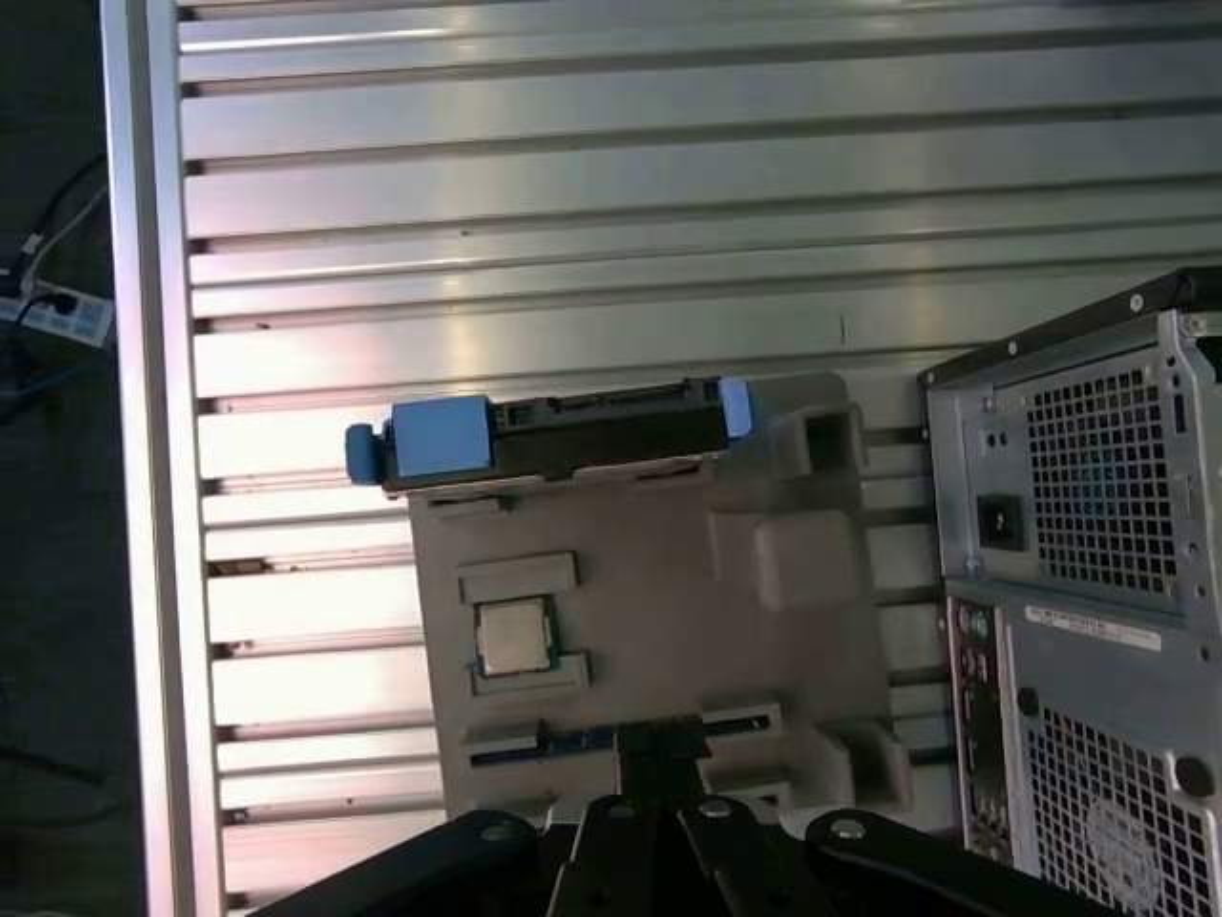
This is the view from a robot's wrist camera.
Does the CPU chip at (508,637) stretch wider than 8.4 centimeters? Nope
